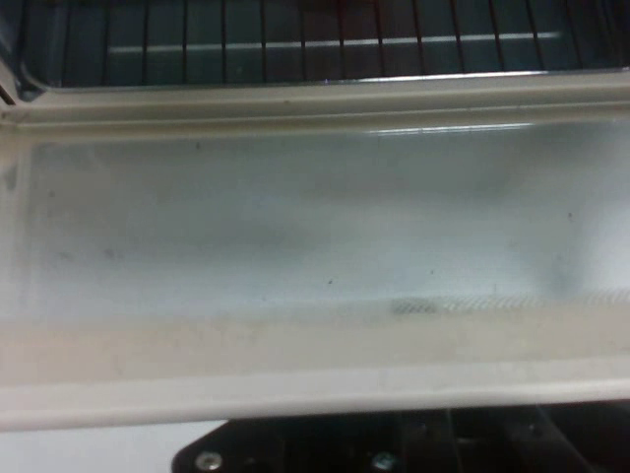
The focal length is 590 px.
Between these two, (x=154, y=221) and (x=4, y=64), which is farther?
(x=154, y=221)

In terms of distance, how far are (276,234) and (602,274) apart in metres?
0.198

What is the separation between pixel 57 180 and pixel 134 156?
0.163 ft

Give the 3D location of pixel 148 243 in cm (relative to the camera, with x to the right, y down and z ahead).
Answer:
(-10.3, 0.5, 36.7)

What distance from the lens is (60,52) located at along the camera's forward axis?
36.8 cm

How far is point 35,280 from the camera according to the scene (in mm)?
358

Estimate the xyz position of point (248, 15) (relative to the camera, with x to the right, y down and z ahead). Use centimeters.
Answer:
(-4.4, -14.6, 39.7)

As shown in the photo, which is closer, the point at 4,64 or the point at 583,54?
the point at 4,64

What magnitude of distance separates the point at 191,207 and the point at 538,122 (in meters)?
0.234

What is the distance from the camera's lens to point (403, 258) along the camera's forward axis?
0.364 m

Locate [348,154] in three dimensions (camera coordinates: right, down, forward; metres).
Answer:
(0.022, -0.054, 0.390)

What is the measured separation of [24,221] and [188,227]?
0.101 m

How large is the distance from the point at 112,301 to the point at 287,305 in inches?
4.07

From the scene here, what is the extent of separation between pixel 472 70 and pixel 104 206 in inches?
9.76

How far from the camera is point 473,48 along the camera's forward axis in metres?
0.388

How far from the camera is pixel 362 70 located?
1.257ft

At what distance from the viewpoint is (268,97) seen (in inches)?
13.22

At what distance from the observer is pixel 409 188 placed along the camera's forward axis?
0.381 m

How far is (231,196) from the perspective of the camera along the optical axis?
1.242 ft

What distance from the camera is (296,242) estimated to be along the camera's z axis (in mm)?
367

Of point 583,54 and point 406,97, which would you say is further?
point 583,54
